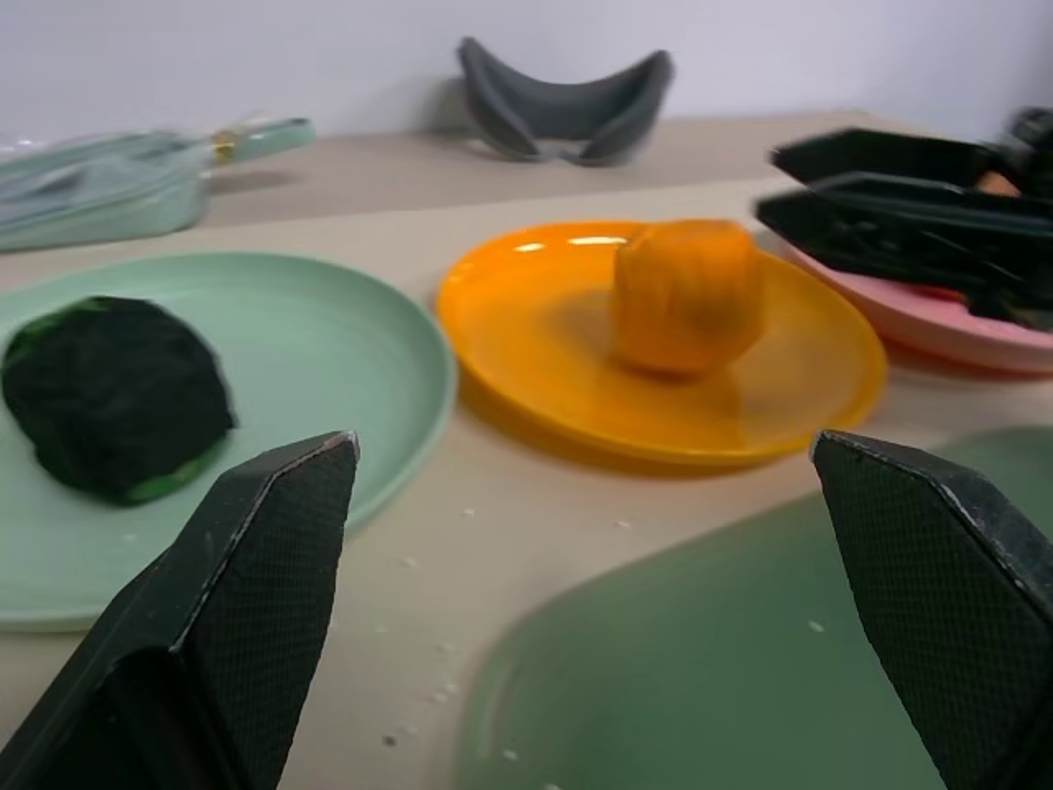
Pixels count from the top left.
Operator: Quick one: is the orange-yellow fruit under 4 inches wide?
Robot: Yes.
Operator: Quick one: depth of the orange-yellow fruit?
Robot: ~9.5 inches.
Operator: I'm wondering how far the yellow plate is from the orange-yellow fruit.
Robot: ~2.6 inches.
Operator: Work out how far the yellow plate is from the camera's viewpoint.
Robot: ~11.2 inches.
